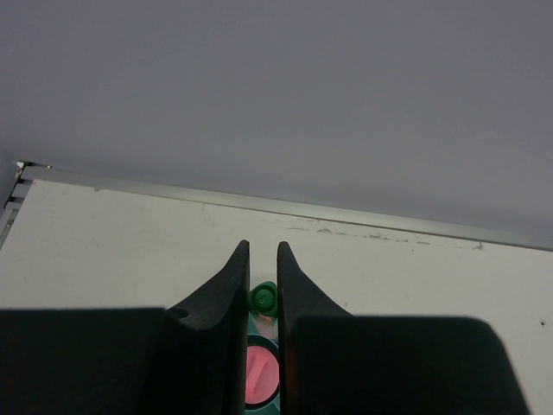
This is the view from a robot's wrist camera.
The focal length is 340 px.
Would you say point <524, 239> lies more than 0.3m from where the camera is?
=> Yep.
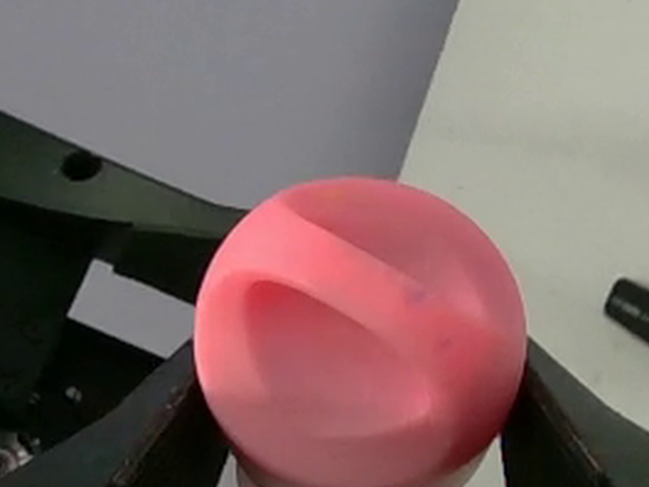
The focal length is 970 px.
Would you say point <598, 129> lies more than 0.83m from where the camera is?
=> Nope.
